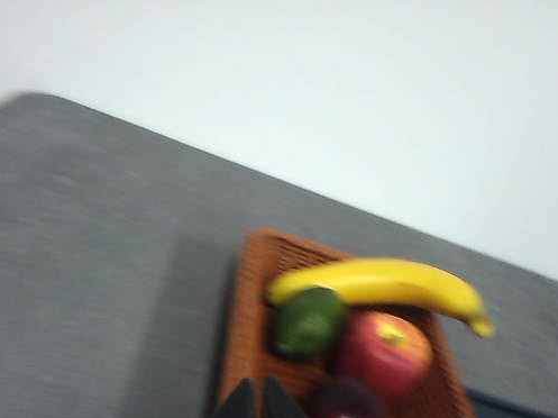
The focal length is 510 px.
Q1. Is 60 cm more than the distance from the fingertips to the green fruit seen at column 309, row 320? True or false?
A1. true

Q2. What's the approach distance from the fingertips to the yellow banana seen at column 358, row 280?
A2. 33.6 cm

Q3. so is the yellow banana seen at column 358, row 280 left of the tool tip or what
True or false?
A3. false

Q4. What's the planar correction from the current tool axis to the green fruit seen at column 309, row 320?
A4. right: 4.0 cm, then down: 11.2 cm

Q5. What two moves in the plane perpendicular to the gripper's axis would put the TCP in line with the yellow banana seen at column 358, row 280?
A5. right: 9.2 cm, then down: 10.4 cm

